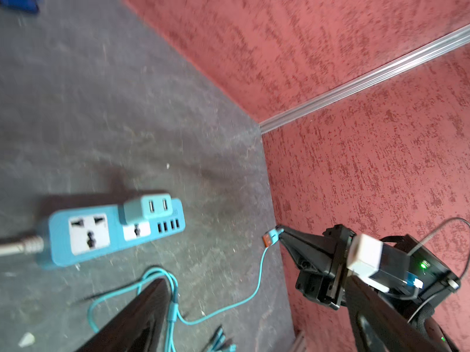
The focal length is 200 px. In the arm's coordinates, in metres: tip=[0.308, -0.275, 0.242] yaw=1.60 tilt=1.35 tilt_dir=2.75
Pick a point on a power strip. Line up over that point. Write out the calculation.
Power strip: at (82, 233)
Spot straight below the gripper: (42, 306)
Gap right in the picture ≈ -0.008 m (measured parallel to the ground, though from here the point appears right of the landing spot)
Gap up in the picture ≈ 0.058 m
Picture right, in the arm's axes = (cos(yaw), sin(yaw)) = (cos(1.60), sin(1.60)) = (-0.029, 1.000)
Picture up, in the arm's axes = (-sin(yaw), cos(yaw)) = (-1.000, -0.029)
Move = gap right · picture right + gap up · picture up = -0.008 · (-0.029, 1.000) + 0.058 · (-1.000, -0.029) = (-0.058, -0.010) m
Goal = tip + move = (0.308, -0.275) + (-0.058, -0.010) = (0.250, -0.285) m
Distance to move = √((-0.058)² + (-0.010)²) = 0.059 m
Lined up before moving (within 0.02 m)? 0.059 ≥ 0.02, so no
